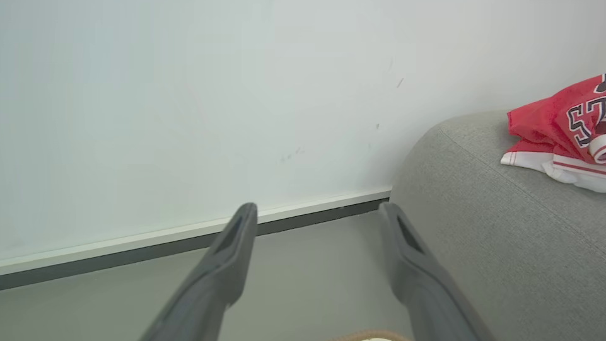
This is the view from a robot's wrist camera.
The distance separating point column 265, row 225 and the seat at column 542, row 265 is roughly 51.2 cm.
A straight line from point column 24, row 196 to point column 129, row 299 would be 23.9 cm long.
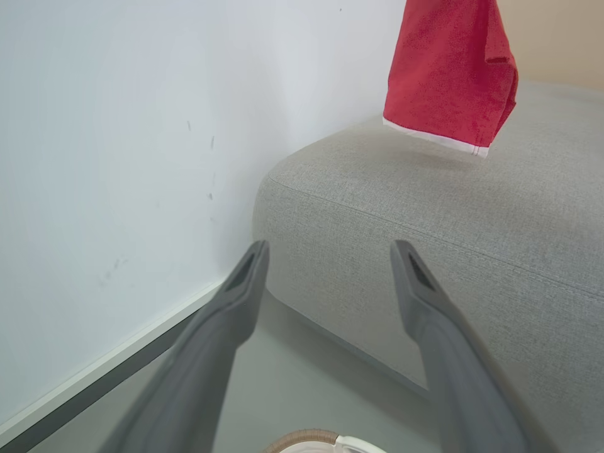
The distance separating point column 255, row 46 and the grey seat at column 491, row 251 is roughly 52.2 cm.
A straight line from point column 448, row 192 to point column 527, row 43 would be 114.3 cm long.
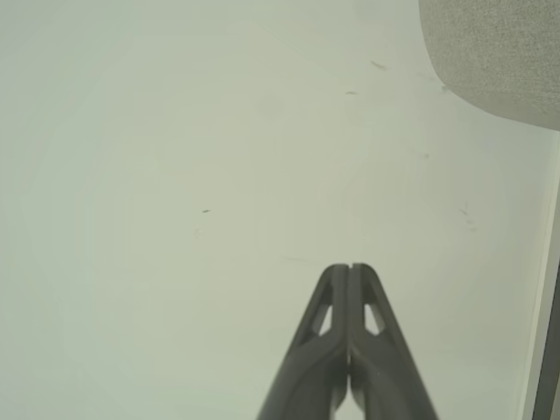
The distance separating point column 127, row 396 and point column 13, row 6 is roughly 58.6 cm.
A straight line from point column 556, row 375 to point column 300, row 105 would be 65.7 cm long.
